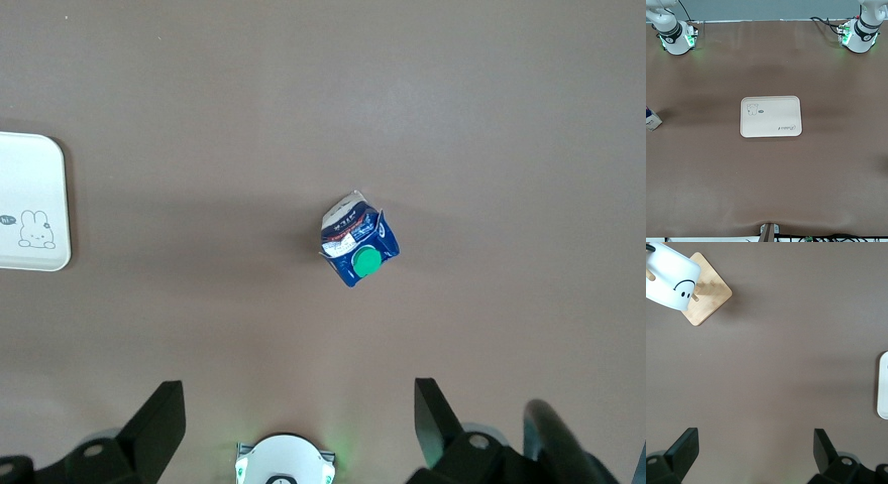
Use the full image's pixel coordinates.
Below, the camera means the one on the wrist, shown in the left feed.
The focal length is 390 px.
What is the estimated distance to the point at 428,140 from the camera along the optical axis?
60.1cm

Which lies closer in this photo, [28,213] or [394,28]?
[394,28]

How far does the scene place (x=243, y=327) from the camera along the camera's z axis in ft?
2.218

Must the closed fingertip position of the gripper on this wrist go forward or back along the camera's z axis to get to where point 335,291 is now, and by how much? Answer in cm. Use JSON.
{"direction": "forward", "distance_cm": 49.7}

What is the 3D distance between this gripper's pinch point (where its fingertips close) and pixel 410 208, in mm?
499

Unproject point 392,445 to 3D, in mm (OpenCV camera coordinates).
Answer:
(126, 382, 734)

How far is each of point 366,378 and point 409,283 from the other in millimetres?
193

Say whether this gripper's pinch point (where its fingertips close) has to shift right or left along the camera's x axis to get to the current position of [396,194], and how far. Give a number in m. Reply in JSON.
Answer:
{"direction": "right", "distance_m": 0.123}

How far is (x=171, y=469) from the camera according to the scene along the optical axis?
0.749 m

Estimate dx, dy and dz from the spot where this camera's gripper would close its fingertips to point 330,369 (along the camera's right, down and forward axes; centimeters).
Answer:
(2.0, 16.5, 53.1)

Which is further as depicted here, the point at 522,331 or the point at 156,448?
the point at 522,331

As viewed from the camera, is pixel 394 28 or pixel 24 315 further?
pixel 24 315

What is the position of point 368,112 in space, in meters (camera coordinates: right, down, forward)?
(0.066, -0.199, 0.591)

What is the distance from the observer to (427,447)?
12.8 cm

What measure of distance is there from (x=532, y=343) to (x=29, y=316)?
87.9cm

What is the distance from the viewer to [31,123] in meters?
0.596

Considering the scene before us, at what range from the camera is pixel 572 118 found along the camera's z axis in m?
0.592

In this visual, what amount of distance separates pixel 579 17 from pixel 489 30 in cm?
13.0

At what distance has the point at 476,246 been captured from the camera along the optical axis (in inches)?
25.22

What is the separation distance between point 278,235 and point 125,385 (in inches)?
15.82

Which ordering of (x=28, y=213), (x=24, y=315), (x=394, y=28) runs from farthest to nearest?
(x=24, y=315), (x=28, y=213), (x=394, y=28)

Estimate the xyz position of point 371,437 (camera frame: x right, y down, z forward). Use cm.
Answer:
(8.7, 36.4, 73.0)

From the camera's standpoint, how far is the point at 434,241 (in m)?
0.639

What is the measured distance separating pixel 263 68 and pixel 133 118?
0.215 m

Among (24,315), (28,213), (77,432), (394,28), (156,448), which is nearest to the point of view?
(156,448)

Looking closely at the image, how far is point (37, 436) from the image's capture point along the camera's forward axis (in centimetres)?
73.1

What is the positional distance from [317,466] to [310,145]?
0.573m
